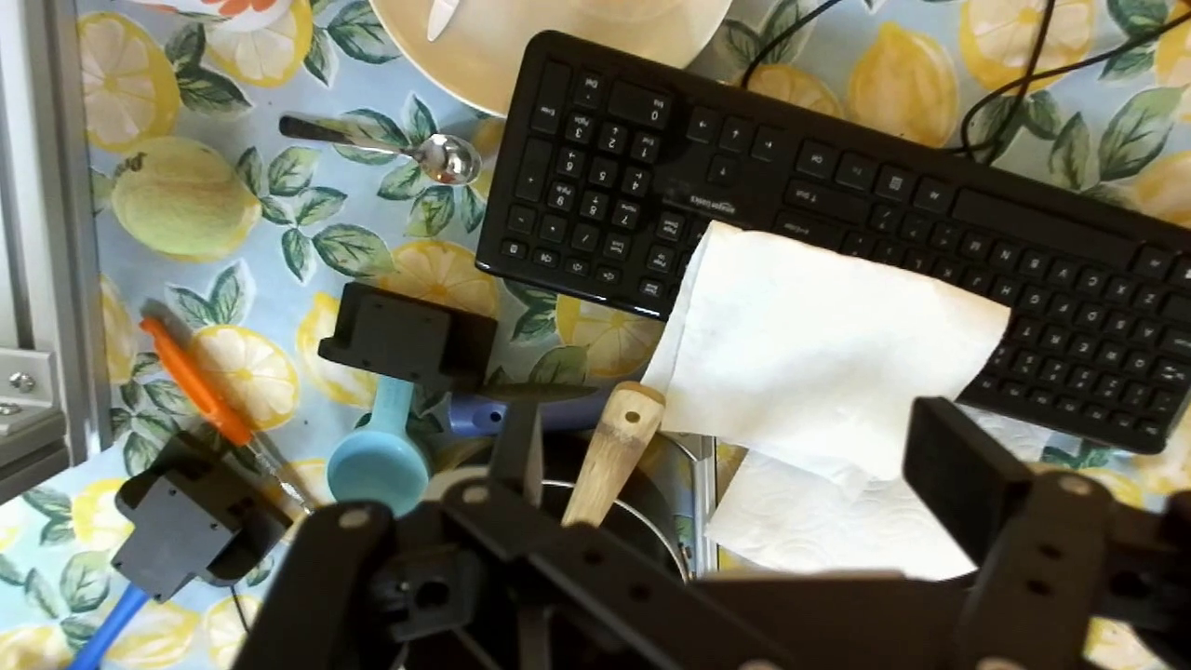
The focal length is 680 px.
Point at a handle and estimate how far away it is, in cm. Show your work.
Location: (630, 420)
Opposite edges: (588, 448), (635, 468)
Size in the image = √((635 − 588)² + (468 − 448)²) = 51 px
Physical size ≈ 2.5 cm
Depth = focal length × physical size ÷ size in the image = 680 × 2.5 ÷ 51 = 33.3 cm
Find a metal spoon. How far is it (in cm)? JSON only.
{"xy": [448, 159], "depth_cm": 40.3}
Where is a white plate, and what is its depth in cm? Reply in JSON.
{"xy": [659, 29], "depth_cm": 38.9}
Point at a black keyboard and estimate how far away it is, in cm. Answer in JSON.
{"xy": [647, 152], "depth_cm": 37.5}
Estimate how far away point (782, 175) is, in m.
0.38
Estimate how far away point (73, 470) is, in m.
0.49
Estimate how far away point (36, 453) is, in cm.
41.9
